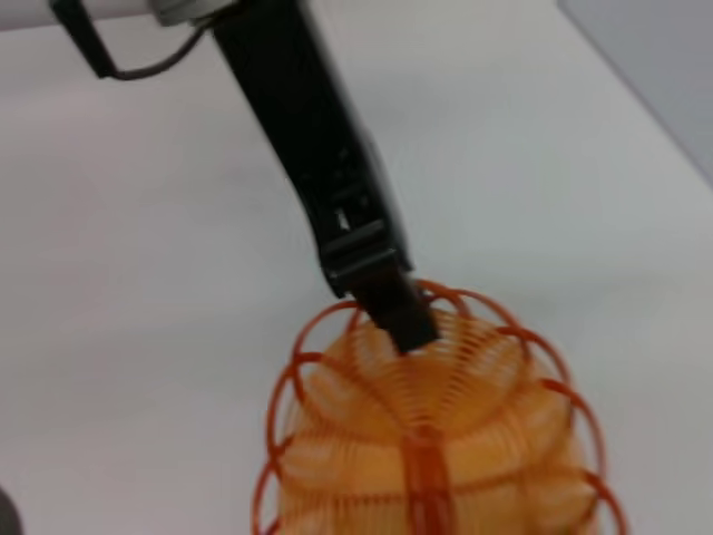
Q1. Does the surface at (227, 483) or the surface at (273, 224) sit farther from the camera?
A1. surface at (273, 224)

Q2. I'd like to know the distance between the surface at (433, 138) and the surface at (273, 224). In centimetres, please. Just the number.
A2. 15.6

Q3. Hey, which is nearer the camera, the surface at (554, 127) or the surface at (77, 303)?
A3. surface at (77, 303)

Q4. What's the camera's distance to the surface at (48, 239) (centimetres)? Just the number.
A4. 43.5

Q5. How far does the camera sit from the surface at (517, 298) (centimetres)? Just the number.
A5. 45.8

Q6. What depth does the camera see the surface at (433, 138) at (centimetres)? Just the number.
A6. 52.8

